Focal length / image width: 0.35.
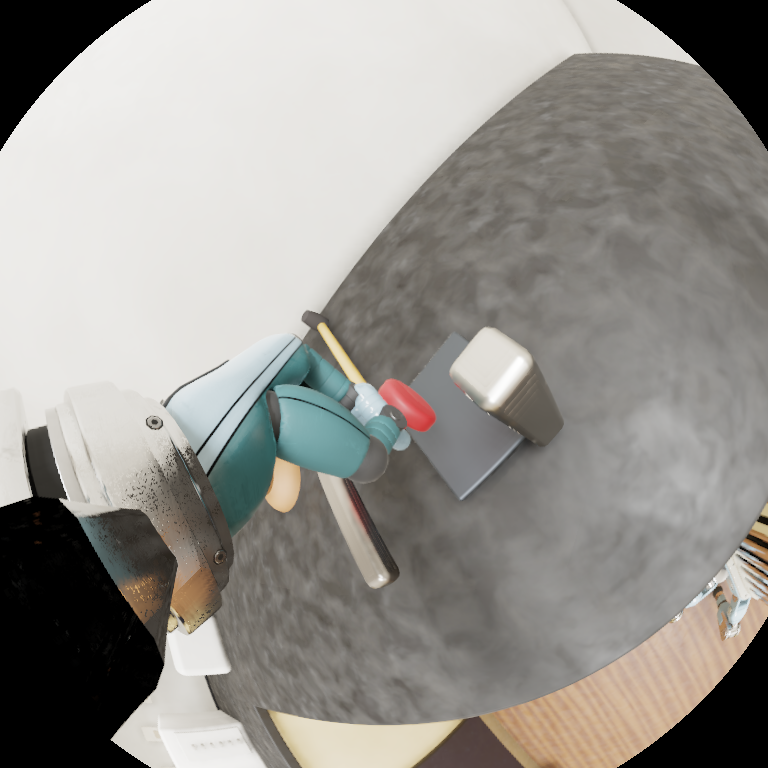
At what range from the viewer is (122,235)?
25.6 cm

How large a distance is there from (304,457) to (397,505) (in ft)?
0.702

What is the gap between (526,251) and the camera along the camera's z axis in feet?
0.804

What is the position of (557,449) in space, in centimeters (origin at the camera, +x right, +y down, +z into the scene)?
(13.6, 5.1, 17.8)

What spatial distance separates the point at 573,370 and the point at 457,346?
115 millimetres

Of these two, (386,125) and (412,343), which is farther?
(386,125)

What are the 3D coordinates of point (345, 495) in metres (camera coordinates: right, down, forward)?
(-0.028, 0.082, 0.186)

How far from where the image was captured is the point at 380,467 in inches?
3.67

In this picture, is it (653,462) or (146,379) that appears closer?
(653,462)

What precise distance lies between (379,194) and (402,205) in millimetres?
58

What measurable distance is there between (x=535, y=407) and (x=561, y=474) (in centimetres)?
10.9

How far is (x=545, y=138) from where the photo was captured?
0.255 metres

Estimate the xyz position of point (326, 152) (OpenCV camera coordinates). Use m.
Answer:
(-0.102, -0.411, 0.349)

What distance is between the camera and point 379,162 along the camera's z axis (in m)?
0.398

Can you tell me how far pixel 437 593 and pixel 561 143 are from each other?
24.01 inches

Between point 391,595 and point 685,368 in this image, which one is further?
point 391,595

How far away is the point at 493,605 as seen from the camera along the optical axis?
160mm

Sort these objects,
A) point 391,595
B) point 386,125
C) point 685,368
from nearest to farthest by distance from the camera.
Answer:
point 685,368, point 391,595, point 386,125

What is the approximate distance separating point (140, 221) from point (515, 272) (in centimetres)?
57.4

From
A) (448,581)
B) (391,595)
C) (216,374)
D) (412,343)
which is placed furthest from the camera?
(412,343)

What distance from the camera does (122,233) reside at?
25.4 centimetres

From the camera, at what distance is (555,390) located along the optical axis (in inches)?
7.58

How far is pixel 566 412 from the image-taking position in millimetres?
181
